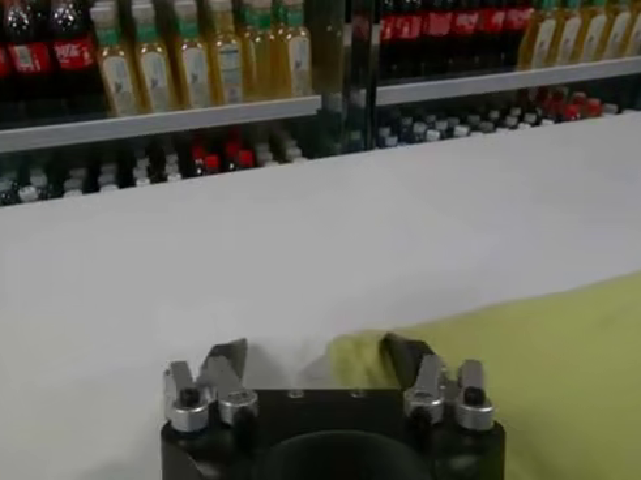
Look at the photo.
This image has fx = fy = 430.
How far is the surface at [122, 150] from where the picture was taken? Depth: 1057 mm.
The surface at [573, 381] is how far from the surface at [62, 303]? About 292 mm, straight-line.
If you measured from the camera, would the surface at [500, 120] or the surface at [226, 275] be closer? It's the surface at [226, 275].
how far away is the surface at [398, 270] from the surface at [122, 150] Approximately 974 mm.
